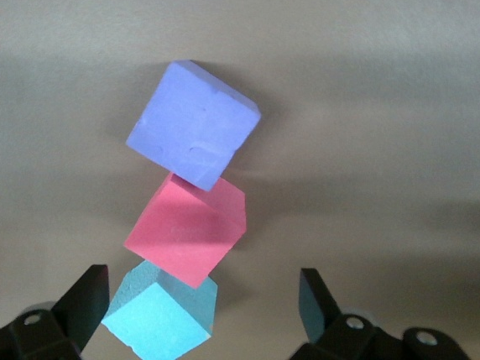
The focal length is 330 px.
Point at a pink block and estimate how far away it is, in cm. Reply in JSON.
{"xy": [189, 230], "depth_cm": 21.2}
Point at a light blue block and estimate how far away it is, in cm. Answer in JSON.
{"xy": [159, 319], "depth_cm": 23.7}
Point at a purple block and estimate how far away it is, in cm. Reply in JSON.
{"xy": [193, 135], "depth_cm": 19.5}
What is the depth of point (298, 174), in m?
0.259
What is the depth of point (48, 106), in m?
0.253
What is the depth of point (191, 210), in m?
0.207
